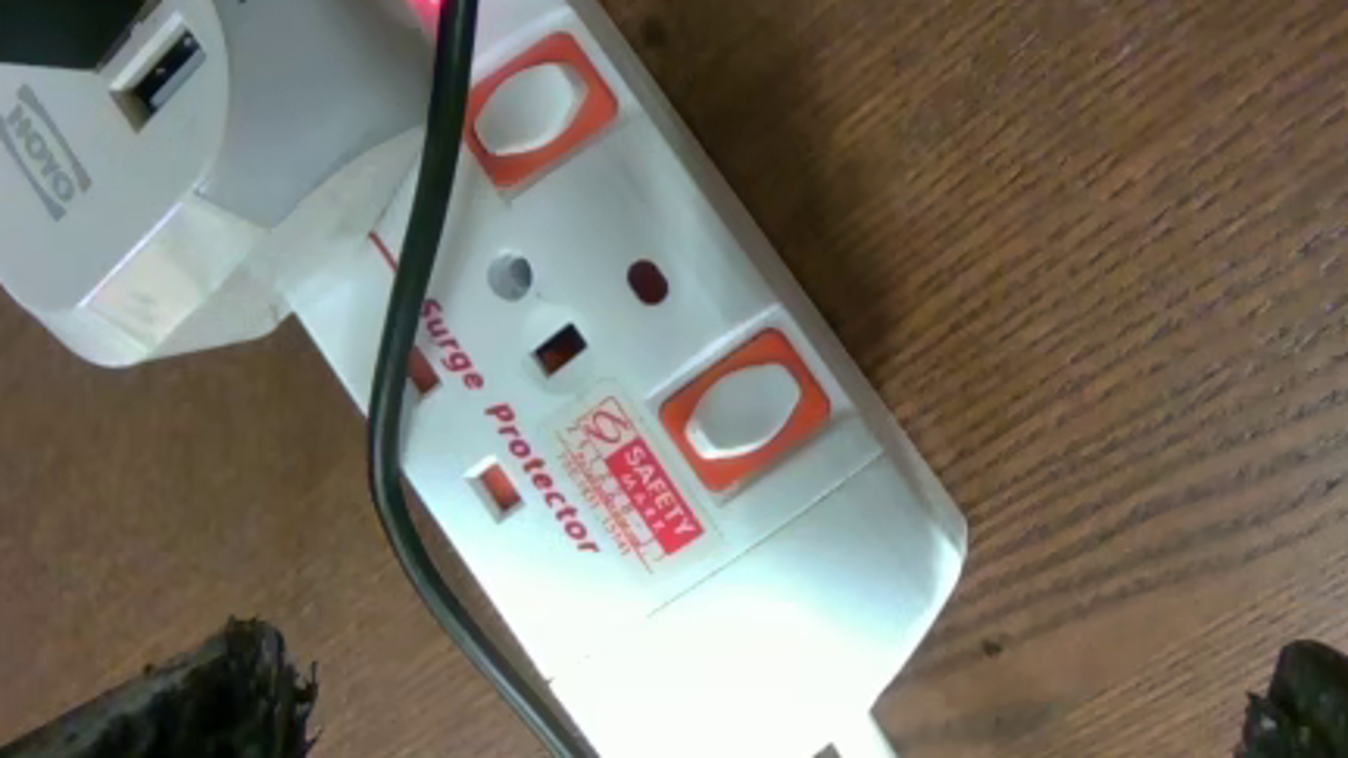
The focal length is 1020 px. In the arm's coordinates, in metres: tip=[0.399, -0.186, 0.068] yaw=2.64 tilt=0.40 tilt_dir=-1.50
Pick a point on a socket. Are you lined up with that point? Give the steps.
Socket: at (610, 347)
Spot straight below the gripper: (876, 509)
Offset right in the image ≈ -0.041 m
Offset up in the image ≈ 0.023 m
Image right, in the arm's axes = (cos(yaw), sin(yaw)) = (cos(2.64), sin(2.64)) = (-0.877, 0.481)
Image up, in the arm's axes = (-sin(yaw), cos(yaw)) = (-0.481, -0.877)
Move = offset right · image right + offset up · image up = -0.041 · (-0.877, 0.481) + 0.023 · (-0.481, -0.877) = (0.025, -0.040) m
Goal = tip + move = (0.399, -0.186) + (0.025, -0.040) = (0.424, -0.226) m
Distance to move = √(0.025² + (-0.040)²) = 0.047 m
Lined up (within 0.02 m)? 0.047 ≥ 0.02, so no
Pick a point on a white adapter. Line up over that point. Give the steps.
White adapter: at (141, 98)
Spot straight below the gripper: (876, 509)
Offset right in the image ≈ -0.091 m
Offset up in the image ≈ 0.058 m
Image right, in the arm's axes = (cos(yaw), sin(yaw)) = (cos(2.64), sin(2.64)) = (-0.877, 0.481)
Image up, in the arm's axes = (-sin(yaw), cos(yaw)) = (-0.481, -0.877)
Move = offset right · image right + offset up · image up = -0.091 · (-0.877, 0.481) + 0.058 · (-0.481, -0.877) = (0.052, -0.095) m
Goal = tip + move = (0.399, -0.186) + (0.052, -0.095) = (0.451, -0.281) m
Distance to move = √(0.052² + (-0.095)²) = 0.108 m
Lined up to begin with (within 0.02 m)? 0.108 ≥ 0.02, so no
